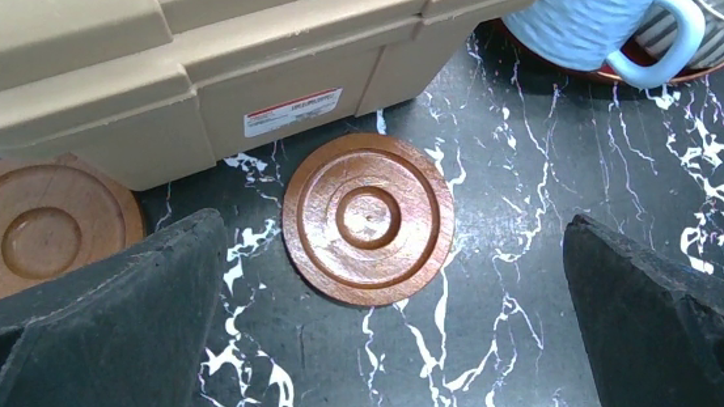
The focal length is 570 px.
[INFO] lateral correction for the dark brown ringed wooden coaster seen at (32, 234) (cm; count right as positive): -21
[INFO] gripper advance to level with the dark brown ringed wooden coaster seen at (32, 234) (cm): 9
